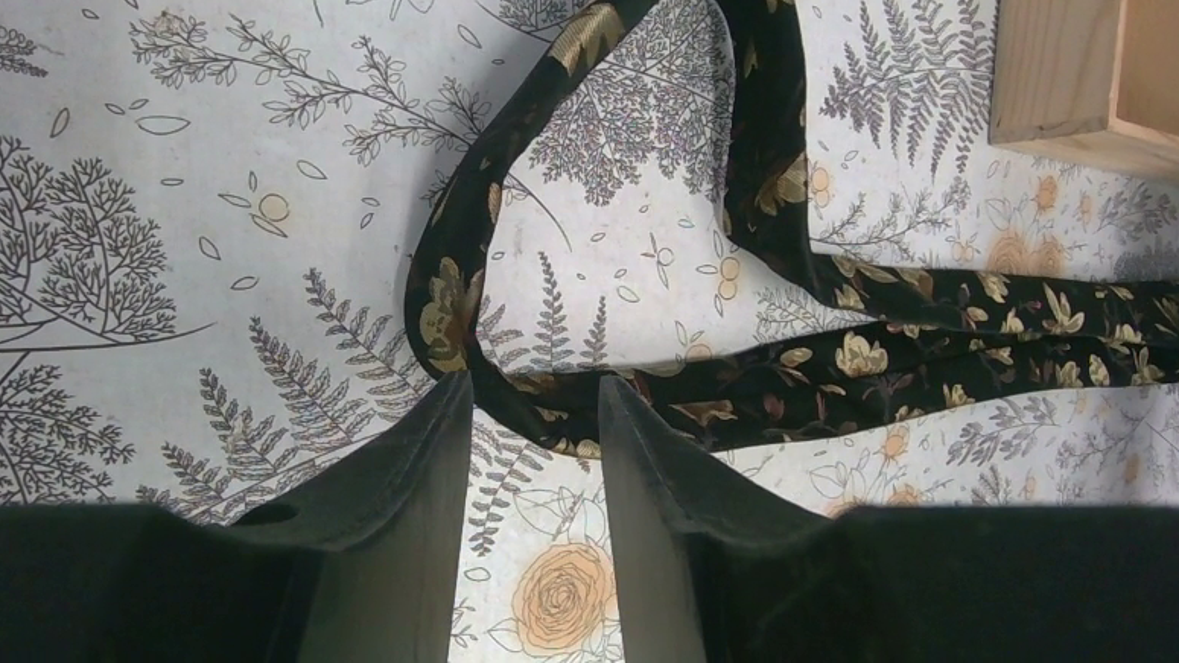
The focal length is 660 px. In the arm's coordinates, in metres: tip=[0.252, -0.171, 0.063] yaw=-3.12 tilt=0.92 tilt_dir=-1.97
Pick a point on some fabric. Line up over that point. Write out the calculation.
Fabric: pixel (977, 336)
Spot straight below the gripper: (460, 360)
Offset right in the picture ≈ 0.274 m
Offset up in the picture ≈ -0.006 m, ignoring height (the point only appears above the landing spot because of the viewpoint)
Picture right, in the arm's axes = (cos(yaw), sin(yaw)) = (cos(-3.12), sin(-3.12)) = (-1.000, -0.022)
Picture up, in the arm's axes = (-sin(yaw), cos(yaw)) = (0.022, -1.000)
Move = offset right · picture right + offset up · picture up = 0.274 · (-1.000, -0.022) + (-0.006) · (0.022, -1.000) = (-0.274, 0.000) m
Target = tip + move = (0.252, -0.171) + (-0.274, 0.000) = (-0.022, -0.171) m
Length of the move = √((-0.274)² + 0.000²) = 0.274 m
Lined up before moving (within 0.02 m)? 0.274 ≥ 0.02, so no
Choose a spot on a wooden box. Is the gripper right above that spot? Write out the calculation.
Wooden box: pixel (1093, 17)
Spot straight below the gripper: (460, 360)
Offset right in the picture ≈ 0.283 m
Offset up in the picture ≈ 0.140 m
Picture right, in the arm's axes = (cos(yaw), sin(yaw)) = (cos(-3.12), sin(-3.12)) = (-1.000, -0.022)
Picture up, in the arm's axes = (-sin(yaw), cos(yaw)) = (0.022, -1.000)
Move = offset right · picture right + offset up · picture up = 0.283 · (-1.000, -0.022) + 0.140 · (0.022, -1.000) = (-0.280, -0.146) m
Target = tip + move = (0.252, -0.171) + (-0.280, -0.146) = (-0.028, -0.317) m
Length of the move = √((-0.280)² + (-0.146)²) = 0.316 m
Lined up (within 0.02 m)? 0.316 ≥ 0.02, so no
